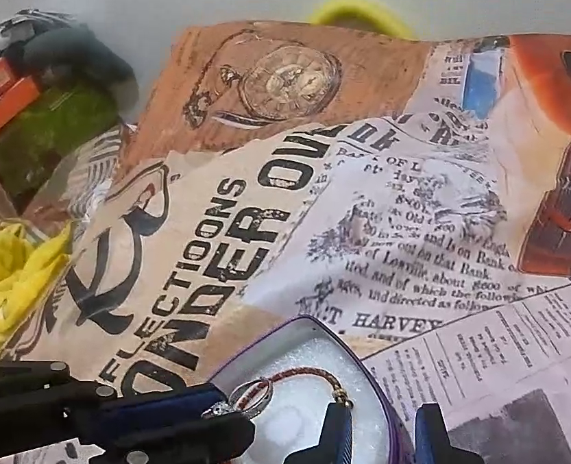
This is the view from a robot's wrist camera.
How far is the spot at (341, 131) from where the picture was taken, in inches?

About 13.1 in.

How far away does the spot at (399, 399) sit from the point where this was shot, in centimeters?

About 17.5 cm.

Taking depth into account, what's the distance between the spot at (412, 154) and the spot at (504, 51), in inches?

About 14.7 in.

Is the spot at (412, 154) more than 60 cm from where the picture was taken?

Nope.

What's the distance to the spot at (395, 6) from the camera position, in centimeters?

About 113.8 cm.

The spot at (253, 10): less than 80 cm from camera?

Nope.

